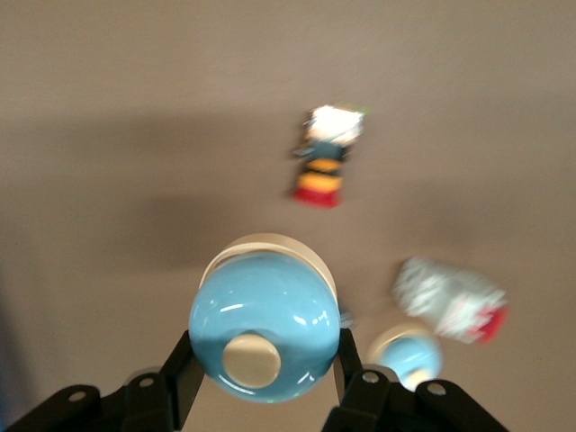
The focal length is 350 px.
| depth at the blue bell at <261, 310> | 4.6 inches. |
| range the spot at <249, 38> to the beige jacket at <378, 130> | Can't see any beige jacket. |
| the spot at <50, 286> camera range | 12.3 inches. |
